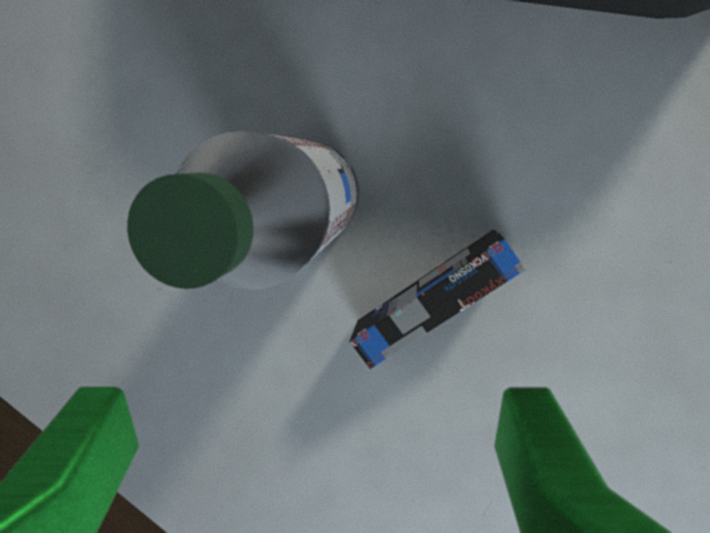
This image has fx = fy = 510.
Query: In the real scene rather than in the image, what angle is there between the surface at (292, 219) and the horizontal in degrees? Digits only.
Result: 65
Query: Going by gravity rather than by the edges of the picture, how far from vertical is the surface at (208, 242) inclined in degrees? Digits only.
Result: 90
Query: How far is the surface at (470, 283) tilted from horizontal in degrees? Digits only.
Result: 0
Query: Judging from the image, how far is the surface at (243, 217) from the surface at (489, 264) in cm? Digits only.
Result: 14.4
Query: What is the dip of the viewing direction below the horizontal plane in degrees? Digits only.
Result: 76
